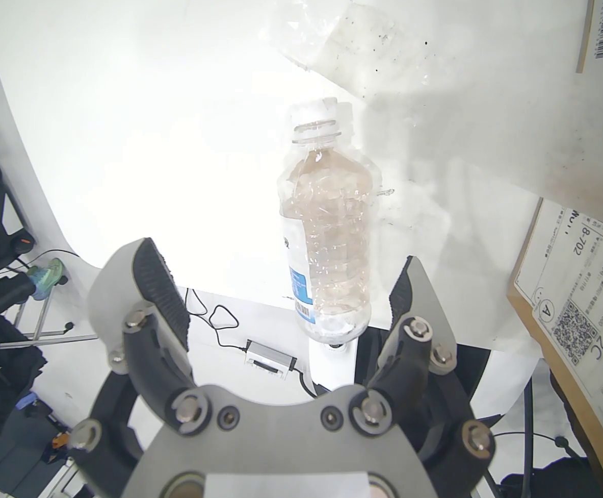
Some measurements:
the point at (351,9) depth (from camera): 14.5 centimeters
the point at (319,335) depth (from camera): 20.0 centimeters
the point at (48,297) depth (from camera): 142.6 centimeters
the point at (155,375) depth (from camera): 6.4 centimeters
the point at (340,266) depth (from camera): 18.1 centimeters
the point at (188,466) depth (from camera): 4.9 centimeters
distance camera to the point at (509,262): 20.4 centimeters
the point at (188,466)–the point at (340,266) distance: 14.6 centimeters
